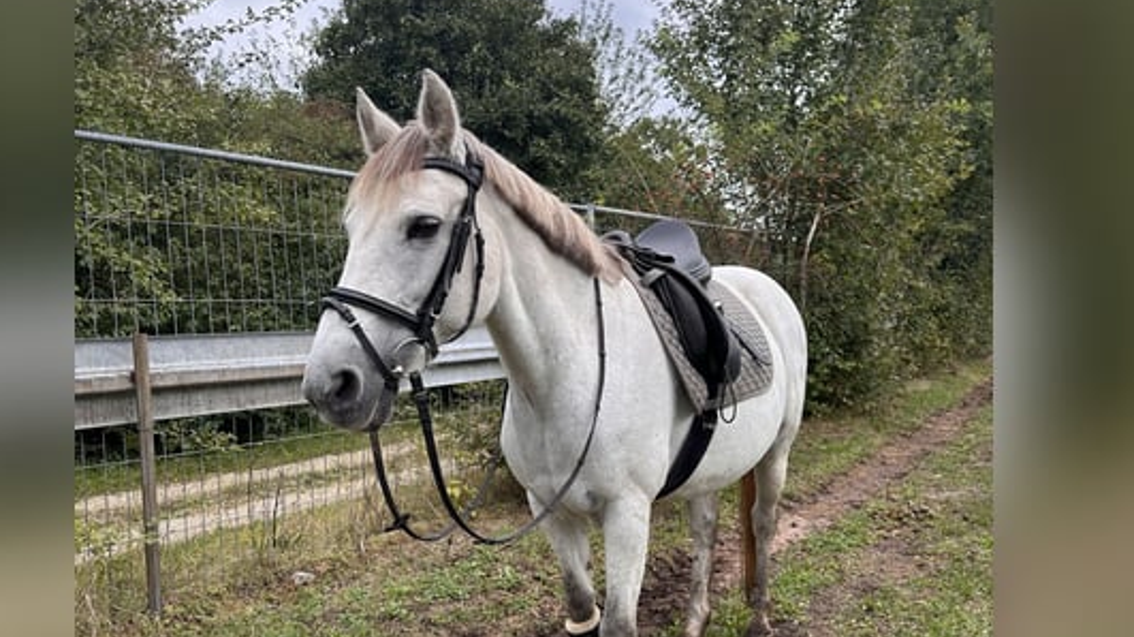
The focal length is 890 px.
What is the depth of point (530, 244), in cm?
221.0
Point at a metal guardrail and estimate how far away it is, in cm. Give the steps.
Position in the image: (229, 375)
Edge pixels: (75, 383), (498, 358)
Size in pixels = √((498 − 75)² + (383 − 358)²) = 424 px
Actual size ≈ 163.5 cm
Depth = focal length × actual size ÷ size in pixels = 890 × 163.5 ÷ 424 = 343.2 cm
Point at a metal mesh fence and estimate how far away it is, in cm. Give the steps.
Position in the image: (235, 447)
Edge pixels: (235, 159), (248, 582)
Size in pixels = √((248 − 235)² + (582 − 159)²) = 423 px
Actual size ≈ 171.9 cm
Depth = focal length × actual size ÷ size in pixels = 890 × 171.9 ÷ 423 = 361.7 cm
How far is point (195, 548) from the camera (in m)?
3.501
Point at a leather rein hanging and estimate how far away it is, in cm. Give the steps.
Position in the image: (430, 345)
Edge pixels: (434, 157), (477, 541)
Size in pixels = √((477 − 434)² + (541 − 157)²) = 386 px
Actual size ≈ 84.3 cm
Depth = focal length × actual size ÷ size in pixels = 890 × 84.3 ÷ 386 = 194.4 cm
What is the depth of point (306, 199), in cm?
398.2
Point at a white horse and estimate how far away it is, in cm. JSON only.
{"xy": [560, 385], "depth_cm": 224.6}
